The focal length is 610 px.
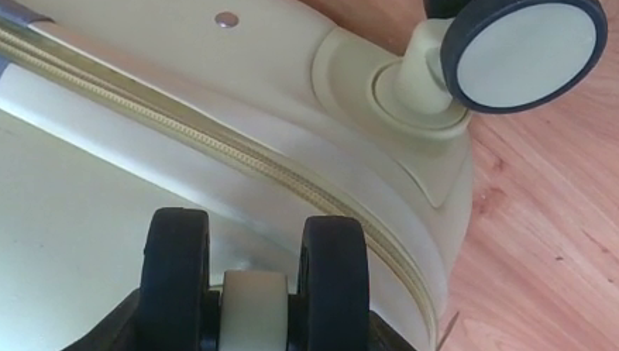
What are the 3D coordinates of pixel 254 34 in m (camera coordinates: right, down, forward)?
(-0.024, -0.059, 0.262)

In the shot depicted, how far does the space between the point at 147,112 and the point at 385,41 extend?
0.453ft

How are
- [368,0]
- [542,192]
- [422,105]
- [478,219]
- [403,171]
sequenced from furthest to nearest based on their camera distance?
1. [478,219]
2. [542,192]
3. [368,0]
4. [422,105]
5. [403,171]

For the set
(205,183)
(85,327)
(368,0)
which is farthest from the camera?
(368,0)

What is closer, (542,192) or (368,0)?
(368,0)

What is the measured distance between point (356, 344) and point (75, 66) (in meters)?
0.157

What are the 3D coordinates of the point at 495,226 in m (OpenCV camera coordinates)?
(0.108, 0.030, 0.361)

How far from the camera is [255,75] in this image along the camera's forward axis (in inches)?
9.67

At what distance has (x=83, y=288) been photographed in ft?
0.599

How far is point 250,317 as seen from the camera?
0.419 ft

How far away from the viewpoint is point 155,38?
0.250m

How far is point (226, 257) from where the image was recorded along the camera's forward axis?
186mm

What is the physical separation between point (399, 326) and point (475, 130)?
15.9cm

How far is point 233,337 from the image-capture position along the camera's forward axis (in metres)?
0.126

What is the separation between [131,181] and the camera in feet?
0.659

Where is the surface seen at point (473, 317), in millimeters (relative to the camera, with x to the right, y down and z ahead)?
(116, 102, 434)

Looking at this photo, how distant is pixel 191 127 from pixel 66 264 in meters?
0.062

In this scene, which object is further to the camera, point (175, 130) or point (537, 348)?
point (537, 348)

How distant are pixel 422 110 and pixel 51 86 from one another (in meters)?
0.143

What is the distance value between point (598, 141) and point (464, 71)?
0.325 feet

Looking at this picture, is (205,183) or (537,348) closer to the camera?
(205,183)

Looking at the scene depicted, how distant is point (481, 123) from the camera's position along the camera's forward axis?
31.4 cm

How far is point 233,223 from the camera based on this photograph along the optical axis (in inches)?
7.54
